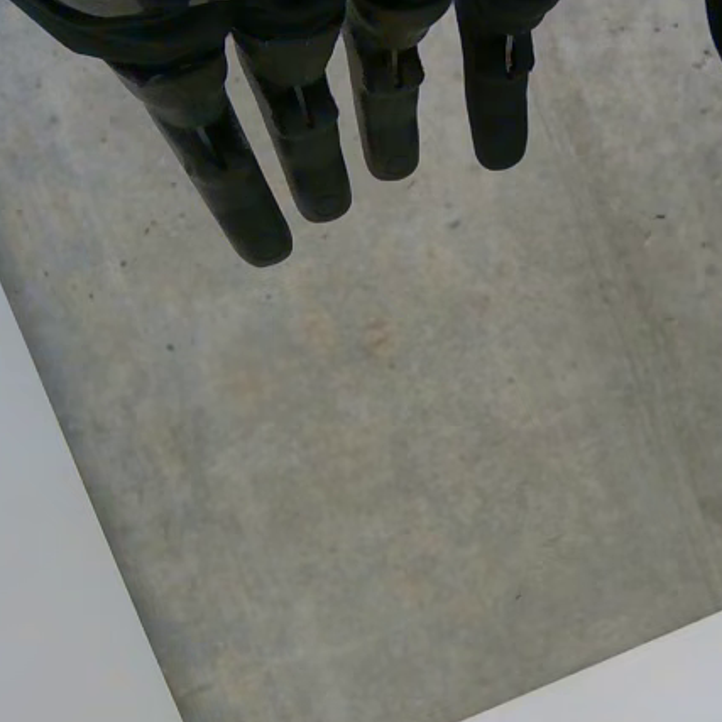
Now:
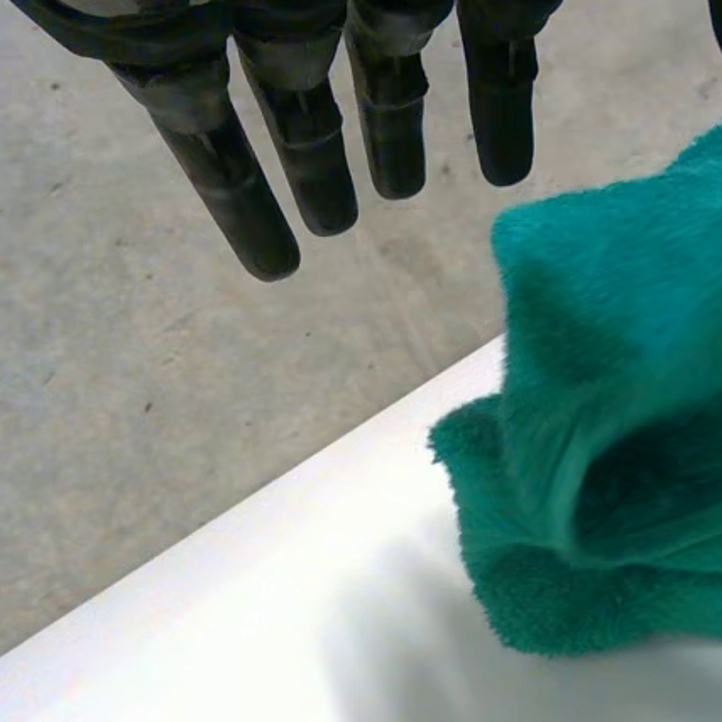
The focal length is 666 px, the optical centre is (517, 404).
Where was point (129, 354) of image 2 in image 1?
[514, 559]
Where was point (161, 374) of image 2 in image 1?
[531, 576]
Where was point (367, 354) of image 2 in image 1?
[675, 582]
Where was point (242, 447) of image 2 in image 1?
[572, 637]
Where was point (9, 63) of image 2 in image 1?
[488, 367]
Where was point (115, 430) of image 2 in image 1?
[494, 609]
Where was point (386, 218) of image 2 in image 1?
[708, 481]
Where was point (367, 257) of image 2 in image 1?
[689, 509]
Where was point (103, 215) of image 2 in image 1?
[519, 464]
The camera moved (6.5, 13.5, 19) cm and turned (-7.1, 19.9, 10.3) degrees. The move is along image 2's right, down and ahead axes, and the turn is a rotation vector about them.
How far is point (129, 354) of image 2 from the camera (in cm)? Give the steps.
Same point in image 1: (514, 559)
Lens distortion: small
Corrected for the turn = (514, 559) rotated by (7.1, -19.9, -10.3) degrees = (299, 499)
Disparity in x = 299 - 129 = 170 px
Pixels from centre = 299 - 517 = -218 px
Depth = (focal length * move right - pixels from centre * move ahead) / disparity = (666 * 6.5 - (-218) * 19) / 170 = (4329 - (-4142)) / 170 = 8471 / 170 = 49.8 cm
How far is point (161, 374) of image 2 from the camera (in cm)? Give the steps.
Same point in image 1: (531, 576)
Lens distortion: small
Corrected for the turn = (531, 576) rotated by (7.1, -19.9, -10.3) degrees = (320, 512)
Disparity in x = 320 - 161 = 159 px
Pixels from centre = 320 - 517 = -197 px
Depth = (focal length * move right - pixels from centre * move ahead) / disparity = (666 * 6.5 - (-197) * 19) / 159 = (4329 - (-3743)) / 159 = 8072 / 159 = 50.8 cm
